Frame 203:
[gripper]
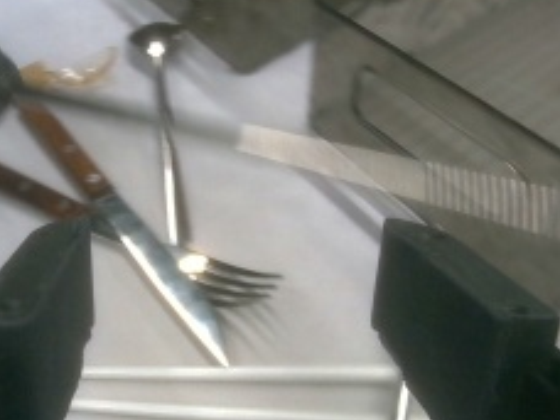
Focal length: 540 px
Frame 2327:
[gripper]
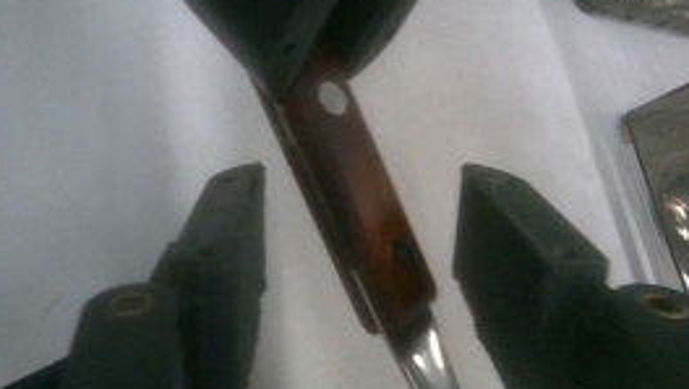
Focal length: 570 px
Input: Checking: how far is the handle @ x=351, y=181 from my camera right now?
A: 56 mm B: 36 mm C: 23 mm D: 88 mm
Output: D
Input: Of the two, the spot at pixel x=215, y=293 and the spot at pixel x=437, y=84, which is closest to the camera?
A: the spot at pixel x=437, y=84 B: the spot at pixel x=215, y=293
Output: B
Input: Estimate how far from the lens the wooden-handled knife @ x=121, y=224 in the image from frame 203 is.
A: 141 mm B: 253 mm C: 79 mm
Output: B
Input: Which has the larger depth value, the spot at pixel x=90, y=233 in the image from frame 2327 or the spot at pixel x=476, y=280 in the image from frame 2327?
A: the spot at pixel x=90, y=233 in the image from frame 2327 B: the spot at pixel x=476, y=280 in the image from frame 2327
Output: A
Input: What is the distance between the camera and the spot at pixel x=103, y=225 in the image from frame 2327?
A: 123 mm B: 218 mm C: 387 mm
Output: A
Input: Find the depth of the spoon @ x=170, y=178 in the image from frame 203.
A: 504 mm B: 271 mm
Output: B
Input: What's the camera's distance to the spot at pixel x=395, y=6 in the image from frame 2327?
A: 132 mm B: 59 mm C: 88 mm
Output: C
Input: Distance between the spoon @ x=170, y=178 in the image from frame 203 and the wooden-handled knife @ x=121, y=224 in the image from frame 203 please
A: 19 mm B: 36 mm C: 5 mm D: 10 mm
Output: B
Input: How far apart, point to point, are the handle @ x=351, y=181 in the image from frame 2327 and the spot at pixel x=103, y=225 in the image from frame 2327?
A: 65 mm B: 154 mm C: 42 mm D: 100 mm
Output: A
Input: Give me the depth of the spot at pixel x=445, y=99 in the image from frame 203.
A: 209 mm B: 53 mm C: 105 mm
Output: A
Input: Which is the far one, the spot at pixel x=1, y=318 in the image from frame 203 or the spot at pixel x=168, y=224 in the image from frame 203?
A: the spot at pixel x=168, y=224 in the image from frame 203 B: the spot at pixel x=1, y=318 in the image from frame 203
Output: A
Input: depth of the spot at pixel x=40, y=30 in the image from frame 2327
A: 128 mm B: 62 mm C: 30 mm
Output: A
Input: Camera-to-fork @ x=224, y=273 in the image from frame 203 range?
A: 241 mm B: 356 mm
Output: A
